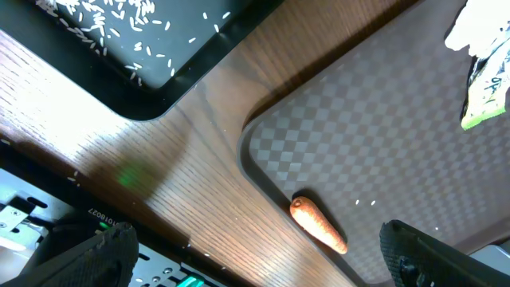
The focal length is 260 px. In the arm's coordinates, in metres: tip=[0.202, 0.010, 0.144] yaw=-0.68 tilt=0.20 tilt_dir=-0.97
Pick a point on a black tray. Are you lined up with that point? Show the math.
Black tray: at (140, 103)
Spot straight below the gripper: (222, 98)
Error right in the image ≈ -0.063 m
Error up in the image ≈ 0.005 m
Image right, in the arm's axes = (cos(yaw), sin(yaw)) = (cos(-0.68), sin(-0.68)) = (0.778, -0.629)
Image up, in the arm's axes = (-sin(yaw), cos(yaw)) = (0.629, 0.778)
Move = error right × image right + error up × image up = -0.063 × (0.778, -0.629) + 0.005 × (0.629, 0.778) = (-0.046, 0.044) m
New position = tip + move = (0.202, 0.010) + (-0.046, 0.044) = (0.156, 0.054) m
Distance to move = √((-0.046)² + 0.044²) = 0.064 m
Lined up (within 0.02 m)? 0.064 ≥ 0.02, so no
